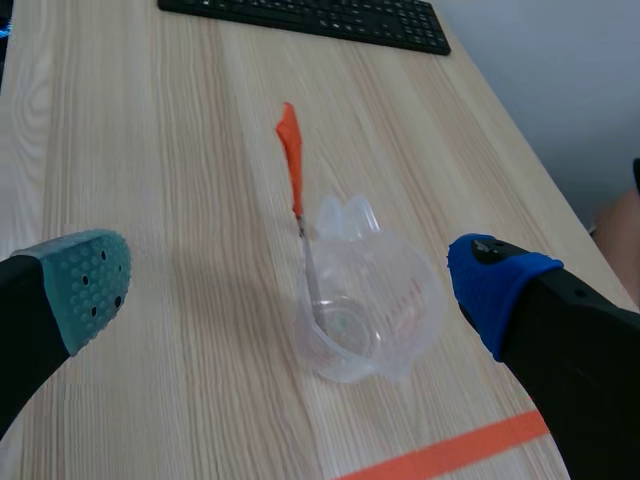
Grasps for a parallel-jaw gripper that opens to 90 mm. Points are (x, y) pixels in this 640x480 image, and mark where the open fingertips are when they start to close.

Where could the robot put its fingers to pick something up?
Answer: [[243, 131], [327, 170]]

